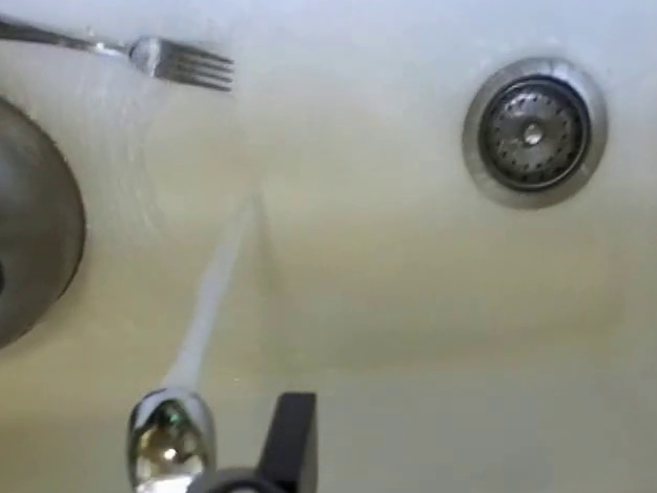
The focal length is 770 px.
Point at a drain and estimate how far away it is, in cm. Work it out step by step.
Location: (534, 134)
Opposite edges: (535, 59), (535, 207)
Apparent span = 207 - 59 = 148 px
Physical span ≈ 11.0 cm
Distance from the camera = focal length · physical span / apparent span = 770 · 11.0 / 148 = 57.2 cm
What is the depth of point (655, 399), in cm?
60.8
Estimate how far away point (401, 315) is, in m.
0.63
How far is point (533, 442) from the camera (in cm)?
58.6
